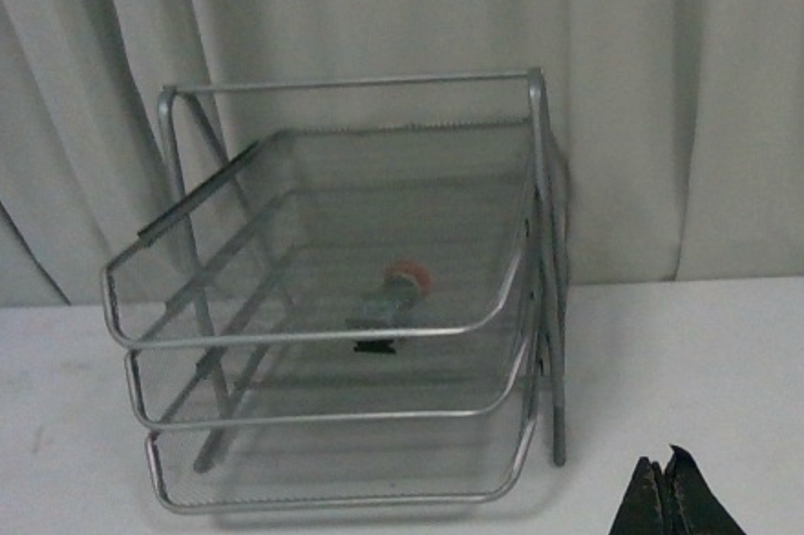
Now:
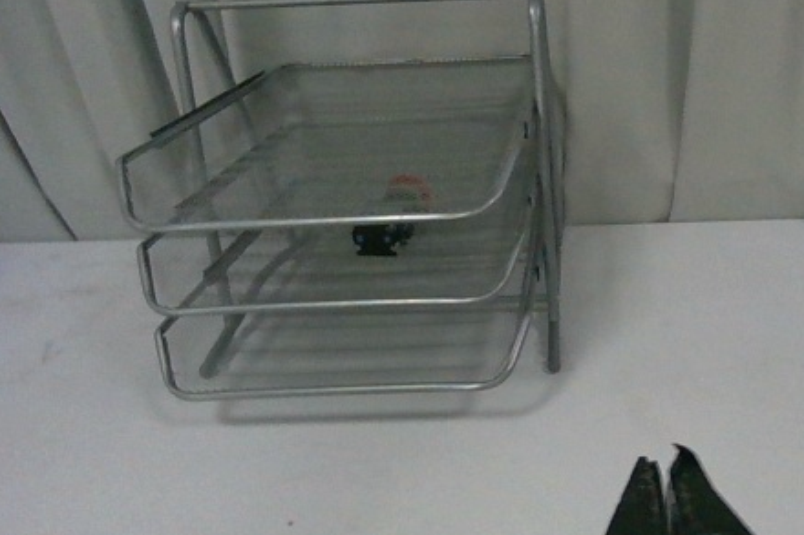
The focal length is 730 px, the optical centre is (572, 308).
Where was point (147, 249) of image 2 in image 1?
[134, 356]
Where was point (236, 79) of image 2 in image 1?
[228, 153]
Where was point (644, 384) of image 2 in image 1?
hidden
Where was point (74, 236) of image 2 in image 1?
[66, 300]
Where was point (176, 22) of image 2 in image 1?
[164, 107]
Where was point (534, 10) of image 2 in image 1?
[534, 91]
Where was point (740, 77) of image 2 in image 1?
[750, 140]
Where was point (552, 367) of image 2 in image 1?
[558, 460]
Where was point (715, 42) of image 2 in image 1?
[723, 106]
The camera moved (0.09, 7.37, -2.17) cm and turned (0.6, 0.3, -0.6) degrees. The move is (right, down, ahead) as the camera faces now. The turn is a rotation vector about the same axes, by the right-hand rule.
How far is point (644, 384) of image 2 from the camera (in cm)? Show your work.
Same point in image 1: hidden, so can't triangulate
Depth by eye ≈ 54.7 cm
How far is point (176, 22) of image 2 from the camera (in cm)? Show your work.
Same point in image 1: (164, 107)
Lens distortion: small
Corrected for the turn = (164, 107) rotated by (-0.6, -0.3, 0.6) degrees = (162, 110)
Shift in y = 110 - 22 = 88 px
Pixels from centre = 110 - 308 = -198 px
Depth = (focal length · move down - pixels from centre · move ahead) / shift = (730 · 7.37 - (-198) · (-2.17)) / 88 = (5380.1 - 429.66) / 88 = 4950.44 / 88 = 56.3 cm
